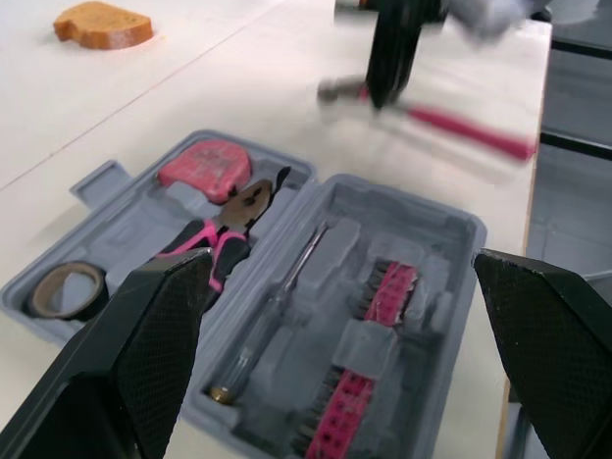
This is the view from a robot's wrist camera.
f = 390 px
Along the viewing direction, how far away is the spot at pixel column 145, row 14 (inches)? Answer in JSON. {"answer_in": 21.6}
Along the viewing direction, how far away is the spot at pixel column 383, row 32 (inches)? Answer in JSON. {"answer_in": 10.5}
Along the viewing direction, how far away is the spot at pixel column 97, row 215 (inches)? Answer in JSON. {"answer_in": 10.2}
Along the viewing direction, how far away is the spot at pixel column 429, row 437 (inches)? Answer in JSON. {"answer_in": 6.9}
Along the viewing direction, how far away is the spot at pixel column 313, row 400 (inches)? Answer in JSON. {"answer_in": 7.6}
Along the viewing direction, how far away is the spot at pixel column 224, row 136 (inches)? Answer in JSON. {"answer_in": 12.6}
